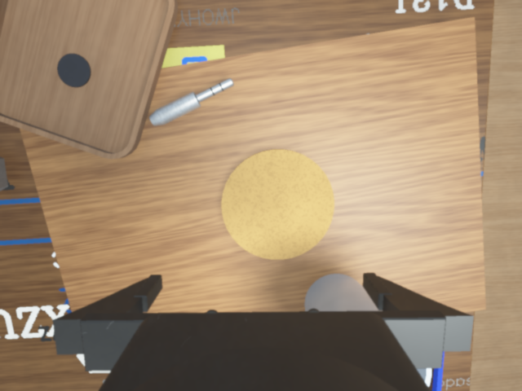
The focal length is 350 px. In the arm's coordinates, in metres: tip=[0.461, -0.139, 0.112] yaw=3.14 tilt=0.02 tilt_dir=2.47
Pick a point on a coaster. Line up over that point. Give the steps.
Coaster: at (277, 204)
Going straight down, the gripper lands at: (259, 220)
Offset right in the picture ≈ 0.015 m
Offset up in the picture ≈ 0.014 m
Picture right, in the arm's axes = (cos(yaw), sin(yaw)) = (cos(3.14), sin(3.14)) = (-1.000, 0.002)
Picture up, in the arm's axes = (-sin(yaw), cos(yaw)) = (-0.002, -1.000)
Move = offset right × picture right + offset up × picture up = 0.015 × (-1.000, 0.002) + 0.014 × (-0.002, -1.000) = (-0.015, -0.014) m
Goal = tip + move = (0.461, -0.139) + (-0.015, -0.014) = (0.446, -0.153) m
Distance to move = √((-0.015)² + (-0.014)²) = 0.021 m
Lined up before the move (within 0.02 m)? 0.021 ≥ 0.02, so no
